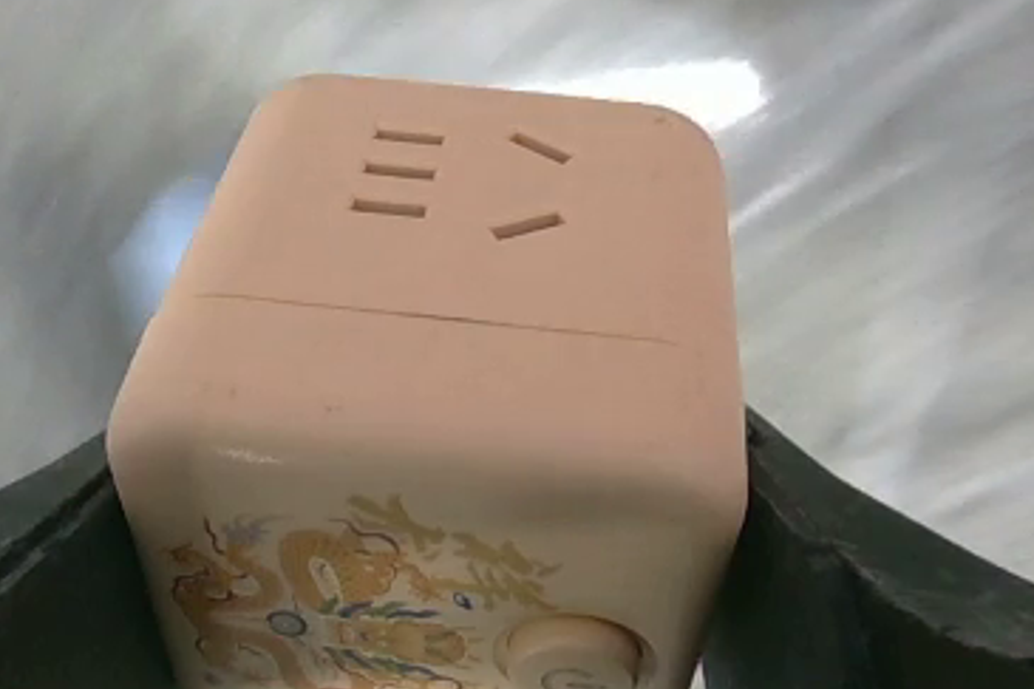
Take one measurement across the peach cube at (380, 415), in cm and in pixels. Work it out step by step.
Real size ≈ 5.7 cm
Edges: (121, 388), (747, 454)
Size in the image = √((747 − 121)² + (454 − 388)²) = 629 px
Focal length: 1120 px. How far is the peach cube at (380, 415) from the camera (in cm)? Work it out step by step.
Depth = focal length × real size ÷ size in the image = 1120 × 5.7 ÷ 629 = 10.1 cm
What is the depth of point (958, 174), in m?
0.21
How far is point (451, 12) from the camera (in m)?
0.22
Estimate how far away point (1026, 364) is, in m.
0.22
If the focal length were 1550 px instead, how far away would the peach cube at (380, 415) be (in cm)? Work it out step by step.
Depth = focal length × real size ÷ size in the image = 1550 × 5.7 ÷ 629 = 14.0 cm
